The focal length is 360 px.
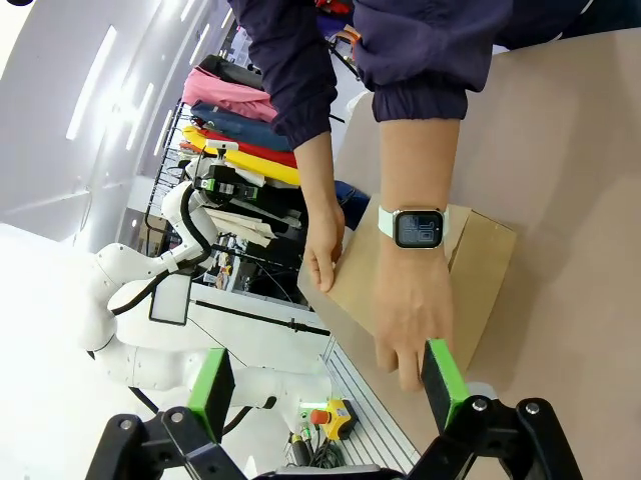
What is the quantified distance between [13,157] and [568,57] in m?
2.95

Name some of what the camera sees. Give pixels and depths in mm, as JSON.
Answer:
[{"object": "box", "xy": [480, 266], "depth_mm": 374}]

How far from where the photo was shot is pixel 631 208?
25.0cm

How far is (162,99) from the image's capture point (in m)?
5.59

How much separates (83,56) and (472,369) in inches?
136.48

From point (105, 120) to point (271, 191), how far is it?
2902 millimetres

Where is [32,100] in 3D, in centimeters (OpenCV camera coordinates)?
(-207.2, -105.4, 185.9)

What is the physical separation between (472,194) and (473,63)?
0.794ft

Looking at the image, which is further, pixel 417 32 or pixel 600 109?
pixel 600 109

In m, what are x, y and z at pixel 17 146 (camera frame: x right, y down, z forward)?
(-2.164, -0.718, 1.866)

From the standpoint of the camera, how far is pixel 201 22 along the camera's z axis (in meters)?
5.88

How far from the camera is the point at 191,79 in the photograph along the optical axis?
1857 millimetres

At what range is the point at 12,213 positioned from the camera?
2036 mm

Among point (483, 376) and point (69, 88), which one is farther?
point (69, 88)

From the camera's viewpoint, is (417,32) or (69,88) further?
(69,88)

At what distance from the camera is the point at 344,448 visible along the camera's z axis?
82.6cm

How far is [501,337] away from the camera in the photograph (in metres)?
0.37

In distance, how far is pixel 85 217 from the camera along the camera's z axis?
380.7 centimetres
